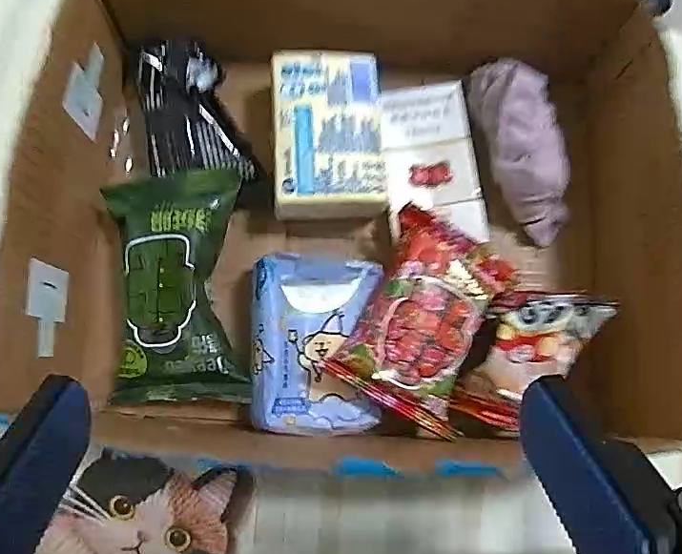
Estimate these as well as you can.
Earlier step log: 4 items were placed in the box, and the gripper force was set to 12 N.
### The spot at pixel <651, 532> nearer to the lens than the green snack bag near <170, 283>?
yes

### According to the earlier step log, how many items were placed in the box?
The log says 4 items were placed in the box.

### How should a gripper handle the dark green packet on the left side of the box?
Grip it gently, without crushing it.

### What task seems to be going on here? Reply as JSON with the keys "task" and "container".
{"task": "picking or sorting packaged items", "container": "cardboard box"}

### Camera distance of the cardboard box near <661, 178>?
28.4 cm

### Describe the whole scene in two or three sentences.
An open cardboard box holds a mix of small packaged items, including shiny snack bags, small cartons and a soft blue pack, along with a crumpled purple item. Two dark blue gripper fingers reach in from the lower corners. A picture of a cat's face is visible outside the box at the lower left.

